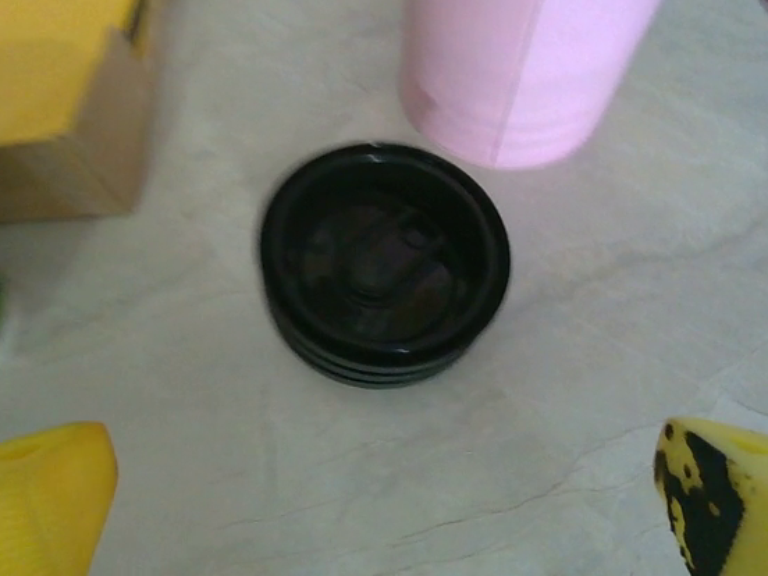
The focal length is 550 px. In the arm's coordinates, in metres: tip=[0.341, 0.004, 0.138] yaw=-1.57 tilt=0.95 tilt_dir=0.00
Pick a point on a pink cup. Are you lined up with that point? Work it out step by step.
Pink cup: pixel (534, 34)
Where the gripper would land if it went straight down: (386, 496)
Error right in the picture ≈ 0.056 m
Error up in the picture ≈ 0.145 m
Picture right, in the arm's axes = (cos(yaw), sin(yaw)) = (cos(-1.57), sin(-1.57)) = (0.001, -1.000)
Picture up, in the arm's axes = (-sin(yaw), cos(yaw)) = (1.000, 0.001)
Move = error right × picture right + error up × picture up = 0.056 × (0.001, -1.000) + 0.145 × (1.000, 0.001) = (0.145, -0.056) m
New position = tip + move = (0.341, 0.004) + (0.145, -0.056) = (0.486, -0.052) m
Distance to move = √(0.145² + (-0.056)²) = 0.155 m
Lined up (within 0.02 m)? 0.155 ≥ 0.02, so no
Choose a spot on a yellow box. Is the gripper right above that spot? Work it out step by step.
Yellow box: pixel (34, 34)
Where the gripper would land if it went straight down: (386, 496)
Error right in the picture ≈ -0.164 m
Error up in the picture ≈ 0.198 m
Picture right, in the arm's axes = (cos(yaw), sin(yaw)) = (cos(-1.57), sin(-1.57)) = (0.001, -1.000)
Picture up, in the arm's axes = (-sin(yaw), cos(yaw)) = (1.000, 0.001)
Move = error right × picture right + error up × picture up = -0.164 × (0.001, -1.000) + 0.198 × (1.000, 0.001) = (0.198, 0.164) m
New position = tip + move = (0.341, 0.004) + (0.198, 0.164) = (0.539, 0.168) m
Distance to move = √(0.198² + 0.164²) = 0.257 m
Lined up (within 0.02 m)? 0.257 ≥ 0.02, so no
